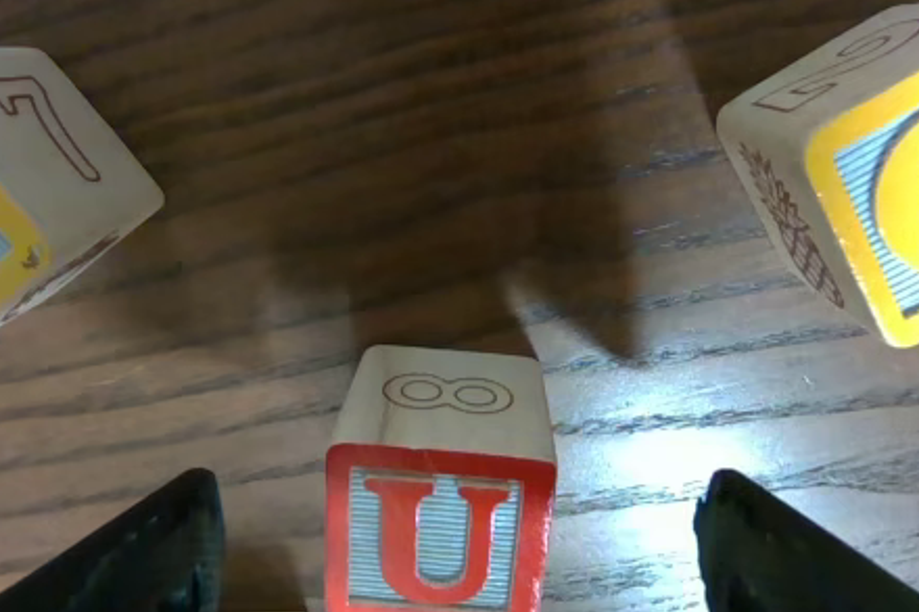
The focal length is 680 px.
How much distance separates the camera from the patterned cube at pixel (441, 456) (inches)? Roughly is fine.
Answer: 3
